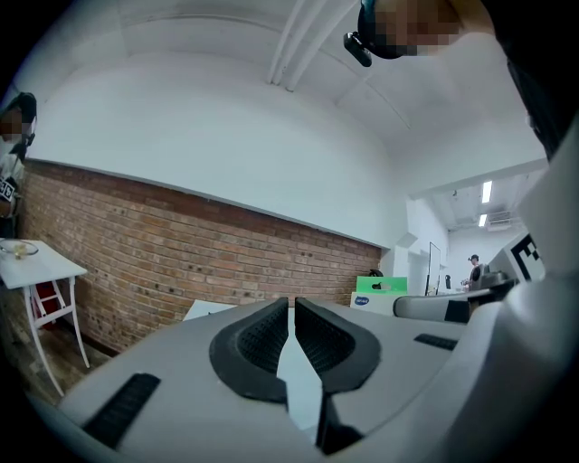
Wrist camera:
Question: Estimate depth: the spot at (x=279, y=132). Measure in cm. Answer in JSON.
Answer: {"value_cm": 95.5}

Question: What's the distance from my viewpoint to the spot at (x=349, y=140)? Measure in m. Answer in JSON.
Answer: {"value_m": 1.355}

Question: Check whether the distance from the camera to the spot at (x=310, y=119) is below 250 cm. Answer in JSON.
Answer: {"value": true}

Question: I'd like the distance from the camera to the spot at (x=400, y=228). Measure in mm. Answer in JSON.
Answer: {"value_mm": 1435}

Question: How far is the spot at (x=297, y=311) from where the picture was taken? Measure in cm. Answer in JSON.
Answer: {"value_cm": 9.9}

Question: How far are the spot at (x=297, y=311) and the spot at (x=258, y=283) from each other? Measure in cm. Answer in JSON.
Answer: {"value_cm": 90.6}

